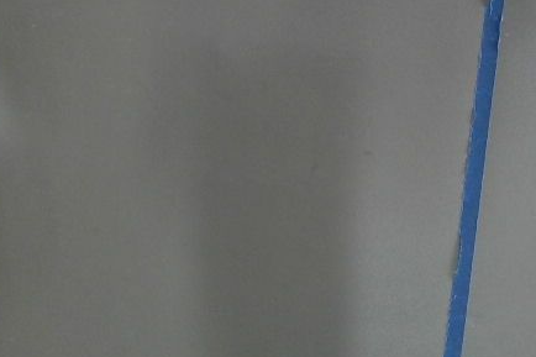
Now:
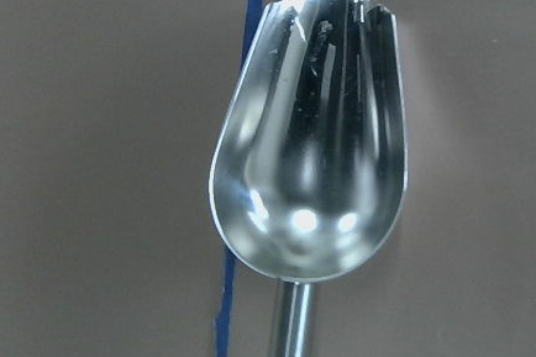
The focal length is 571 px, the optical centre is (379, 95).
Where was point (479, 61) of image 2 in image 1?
[23, 43]
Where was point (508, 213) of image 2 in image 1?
[48, 179]
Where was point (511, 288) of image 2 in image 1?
[52, 244]
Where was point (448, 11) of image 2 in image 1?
out of view
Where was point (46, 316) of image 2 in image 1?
out of view
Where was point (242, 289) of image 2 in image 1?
out of view
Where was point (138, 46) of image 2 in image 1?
out of view
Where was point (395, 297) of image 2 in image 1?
out of view
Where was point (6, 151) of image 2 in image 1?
out of view
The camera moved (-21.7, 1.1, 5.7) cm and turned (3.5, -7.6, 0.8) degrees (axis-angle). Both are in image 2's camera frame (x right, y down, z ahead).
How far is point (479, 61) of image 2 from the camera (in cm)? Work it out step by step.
Match in image 1: (23, 43)
Lens distortion: small
Corrected for the turn = (23, 43) rotated by (-3.5, 7.6, -0.8) degrees = (121, 85)
Shift in x = 121 - 479 = -358 px
Pixels from centre = 121 - 379 = -258 px
Depth = (focal length · move right - pixels from centre · move ahead) / shift = (571 · (-21.7) - (-258) · 5.7) / (-358) = (-12390.7 - (-1470.6)) / (-358) = -10920.1 / (-358) = 30.5 cm
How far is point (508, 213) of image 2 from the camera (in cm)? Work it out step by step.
Match in image 1: (48, 179)
Lens distortion: small
Corrected for the turn = (48, 179) rotated by (-3.5, 7.6, -0.8) degrees = (141, 212)
Shift in x = 141 - 508 = -367 px
Pixels from centre = 141 - 379 = -238 px
Depth = (focal length · move right - pixels from centre · move ahead) / shift = (571 · (-21.7) - (-238) · 5.7) / (-367) = (-12390.7 - (-1356.6)) / (-367) = -11034.1 / (-367) = 30.1 cm
